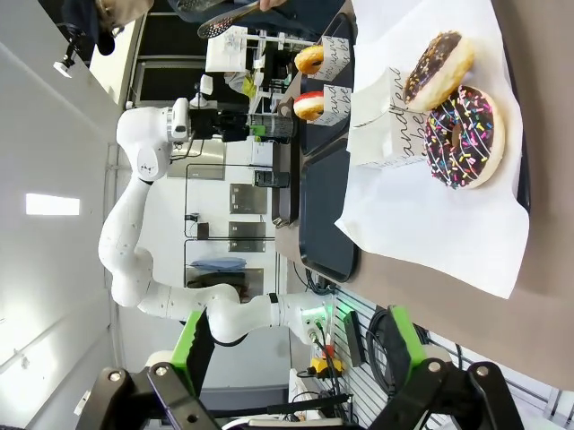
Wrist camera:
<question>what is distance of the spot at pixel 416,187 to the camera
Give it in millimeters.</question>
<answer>About 338 mm</answer>
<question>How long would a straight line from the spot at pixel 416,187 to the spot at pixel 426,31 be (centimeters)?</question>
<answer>About 17.9 cm</answer>
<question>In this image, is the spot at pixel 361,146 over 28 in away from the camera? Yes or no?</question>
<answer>No</answer>
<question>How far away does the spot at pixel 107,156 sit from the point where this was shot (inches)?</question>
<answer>About 127.1 in</answer>
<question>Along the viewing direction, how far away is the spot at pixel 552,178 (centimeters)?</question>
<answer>About 18.6 cm</answer>
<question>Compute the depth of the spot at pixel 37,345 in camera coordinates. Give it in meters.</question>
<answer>About 1.931 m</answer>
